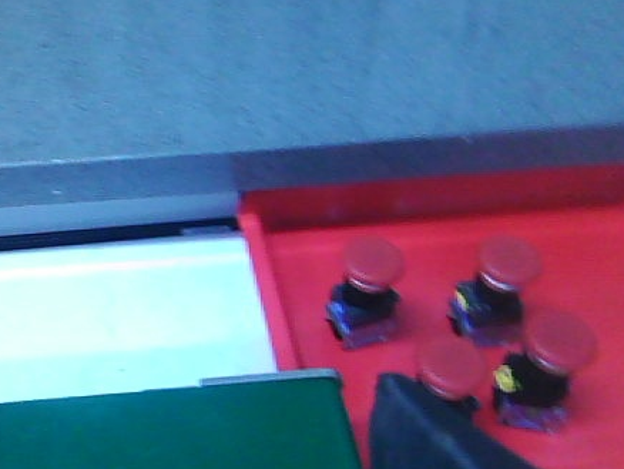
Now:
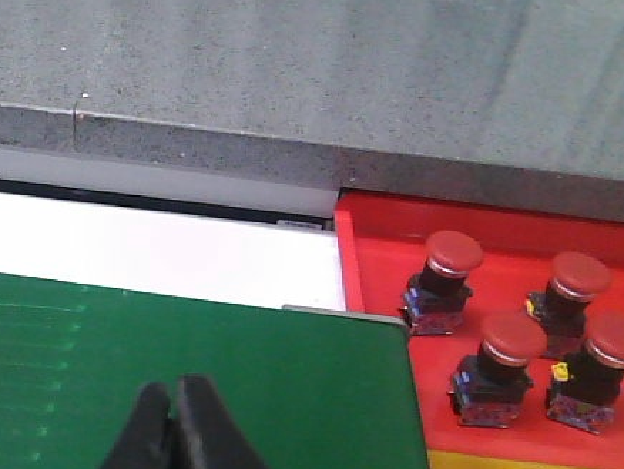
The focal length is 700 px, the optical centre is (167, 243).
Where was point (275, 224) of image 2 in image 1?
[180, 235]
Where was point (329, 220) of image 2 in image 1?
[238, 221]
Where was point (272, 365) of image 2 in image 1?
[201, 467]
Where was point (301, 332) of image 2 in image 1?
[225, 412]
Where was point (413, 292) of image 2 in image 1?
[338, 307]
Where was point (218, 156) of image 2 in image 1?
[96, 187]
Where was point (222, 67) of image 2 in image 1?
[80, 68]
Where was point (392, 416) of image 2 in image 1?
out of view
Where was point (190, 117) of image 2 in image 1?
[53, 150]
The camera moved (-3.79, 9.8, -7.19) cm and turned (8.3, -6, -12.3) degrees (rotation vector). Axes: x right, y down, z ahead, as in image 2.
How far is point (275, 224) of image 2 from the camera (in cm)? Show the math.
Same point in image 1: (180, 235)
Lens distortion: small
Without the rotation = (180, 235) rotated by (-8.3, 6, 12.3) degrees = (244, 348)
Shift in y = 348 − 224 = 124 px
Pixels from centre = 348 − 243 = 105 px
Depth = (focal length × move down − pixels from centre × move ahead) / shift = (700 × 9.8 − 105 × (-7.19)) / 124 = (6860 − (-754.95)) / 124 = 7614.95 / 124 = 61.4 cm
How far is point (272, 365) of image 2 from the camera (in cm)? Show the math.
Same point in image 1: (201, 467)
Lens distortion: small
Without the rotation = (201, 467) rotated by (-8.3, 6, 12.3) degrees = (216, 597)
Shift in y = 597 − 365 = 232 px
Pixels from centre = 597 − 243 = 354 px
Depth = (focal length × move down − pixels from centre × move ahead) / shift = (700 × 9.8 − 354 × (-7.19)) / 232 = (6860 − (-2545.26)) / 232 = 9405.26 / 232 = 40.5 cm
